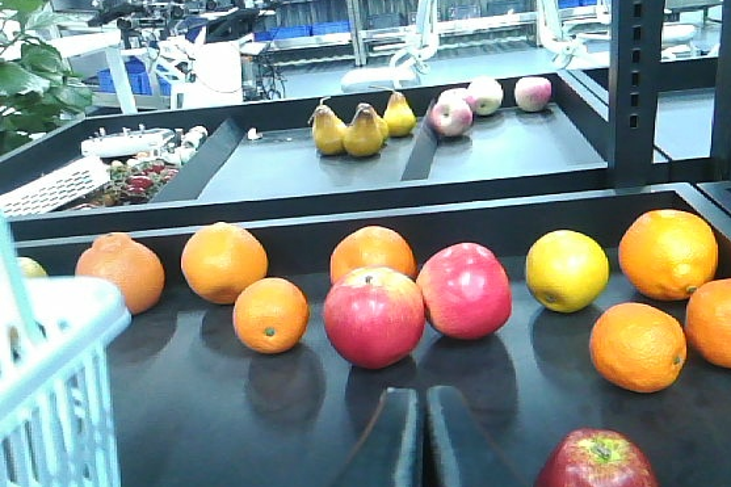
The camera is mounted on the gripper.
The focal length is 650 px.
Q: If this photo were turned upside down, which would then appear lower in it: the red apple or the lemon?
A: The lemon.
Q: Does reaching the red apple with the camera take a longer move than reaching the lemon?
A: No.
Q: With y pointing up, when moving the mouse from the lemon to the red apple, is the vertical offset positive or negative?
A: Negative.
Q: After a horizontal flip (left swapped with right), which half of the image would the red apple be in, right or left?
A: Left.
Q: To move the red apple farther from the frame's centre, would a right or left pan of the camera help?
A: Left.
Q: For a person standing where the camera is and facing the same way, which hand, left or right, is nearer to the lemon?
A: Right.
